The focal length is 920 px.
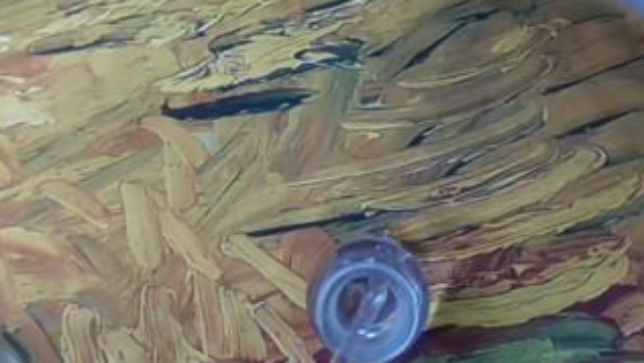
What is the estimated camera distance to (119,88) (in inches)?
15.55

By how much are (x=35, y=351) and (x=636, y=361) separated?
0.835 feet

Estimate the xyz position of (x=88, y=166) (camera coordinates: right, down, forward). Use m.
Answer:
(-0.100, -0.007, 0.397)

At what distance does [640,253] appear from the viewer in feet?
1.25

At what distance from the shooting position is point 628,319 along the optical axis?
381 mm

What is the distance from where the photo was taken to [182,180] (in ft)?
1.29

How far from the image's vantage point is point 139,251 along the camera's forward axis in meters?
0.40

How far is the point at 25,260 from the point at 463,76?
0.20m

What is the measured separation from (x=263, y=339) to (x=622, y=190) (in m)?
0.16

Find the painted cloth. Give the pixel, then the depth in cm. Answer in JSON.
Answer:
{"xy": [282, 78], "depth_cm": 38.9}

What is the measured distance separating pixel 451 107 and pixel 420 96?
1.3 cm

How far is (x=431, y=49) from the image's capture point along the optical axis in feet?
1.26

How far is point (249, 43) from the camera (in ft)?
1.28

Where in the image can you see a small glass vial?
(369, 302)

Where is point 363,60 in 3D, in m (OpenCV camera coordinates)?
(0.018, -0.051, 0.387)

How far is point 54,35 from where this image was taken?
39.6 centimetres
